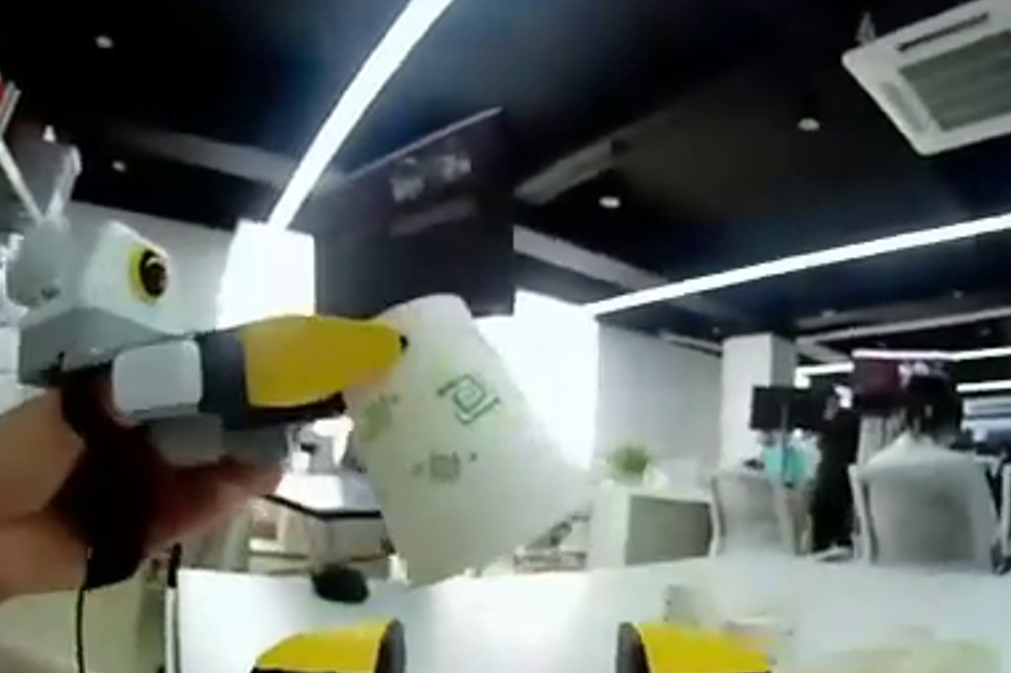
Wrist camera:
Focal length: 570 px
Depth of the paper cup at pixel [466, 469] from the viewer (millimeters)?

Approx. 157 mm

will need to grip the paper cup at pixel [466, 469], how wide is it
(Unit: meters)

Approx. 0.052 m

